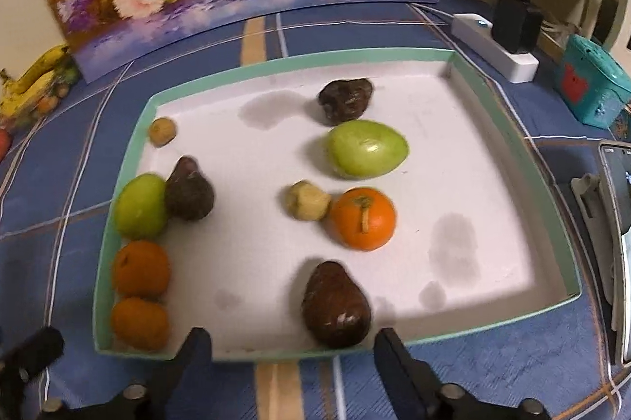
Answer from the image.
Q1. The power strip is the target. Which way does the green mango-shaped fruit near (363,148) have to move in the image to reach it, right or left?
A1. right

Q2. Considering the gripper fingers open to 0.7 in, is the dark wrinkled fruit near (336,311) narrow enough to fit between them?
A2. no

Q3. Tell me whether the power strip is left or right of the dark wrinkled fruit near (336,311) in the image.
A3. right

Q4. As seen in the frame, should the dark wrinkled fruit near (336,311) be carried up or down to reach the power strip?
A4. up

Q5. Does sliding the dark wrinkled fruit near (336,311) across to the power strip bring it closer to the camera or take it farther from the camera?
A5. farther

